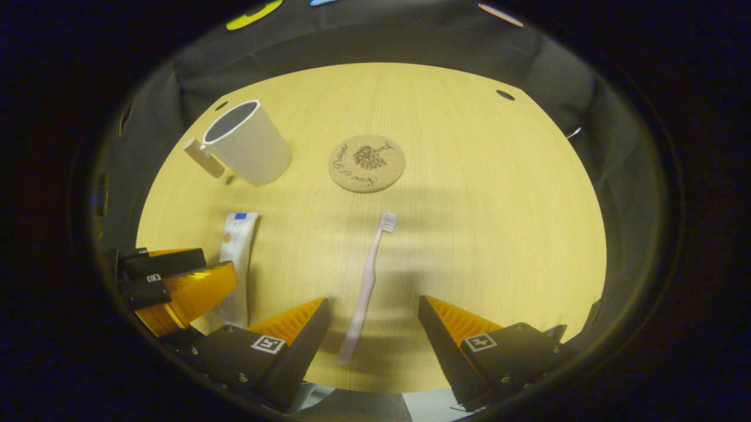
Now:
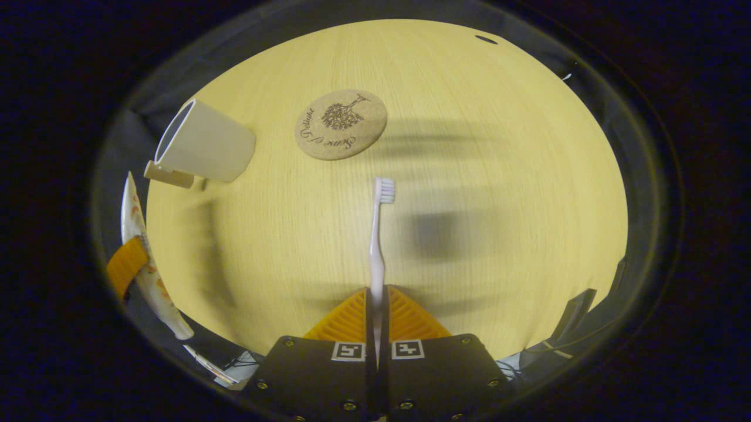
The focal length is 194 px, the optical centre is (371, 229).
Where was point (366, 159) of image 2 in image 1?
[382, 198]
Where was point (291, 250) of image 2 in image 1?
[301, 257]
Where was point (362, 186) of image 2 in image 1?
[373, 218]
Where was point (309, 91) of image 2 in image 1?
[347, 128]
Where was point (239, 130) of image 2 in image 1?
[283, 145]
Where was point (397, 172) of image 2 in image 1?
[403, 211]
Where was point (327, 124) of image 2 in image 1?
[357, 162]
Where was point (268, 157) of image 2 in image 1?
[300, 175]
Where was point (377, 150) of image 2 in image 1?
[391, 193]
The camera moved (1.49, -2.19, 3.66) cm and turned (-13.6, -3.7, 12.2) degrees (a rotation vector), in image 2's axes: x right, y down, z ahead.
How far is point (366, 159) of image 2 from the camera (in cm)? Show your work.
In image 1: (382, 198)
Lens distortion: too large to triangulate
Estimated depth ≈ 15.7 cm
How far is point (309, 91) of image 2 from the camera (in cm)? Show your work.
In image 1: (347, 128)
Lens distortion: too large to triangulate
Estimated depth ≈ 17.2 cm
